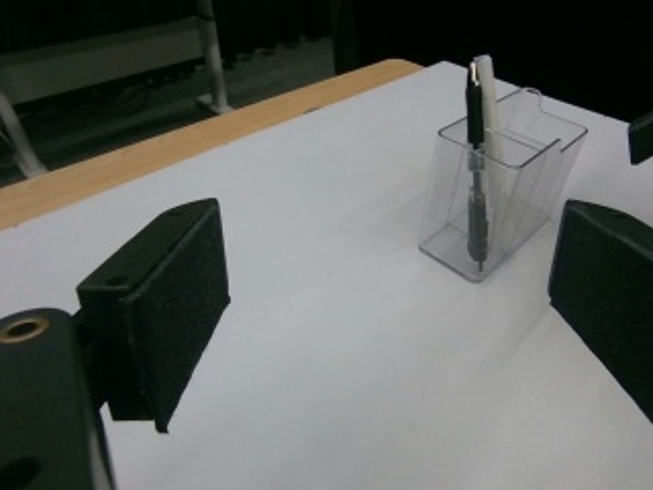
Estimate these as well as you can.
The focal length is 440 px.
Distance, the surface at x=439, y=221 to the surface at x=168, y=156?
Estimated: 31.8 centimeters.
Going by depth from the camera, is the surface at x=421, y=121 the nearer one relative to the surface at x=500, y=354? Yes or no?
no
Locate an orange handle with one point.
This image doesn't seem to have an orange handle in it.
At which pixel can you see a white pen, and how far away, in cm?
x=484, y=101, 30.4 centimeters
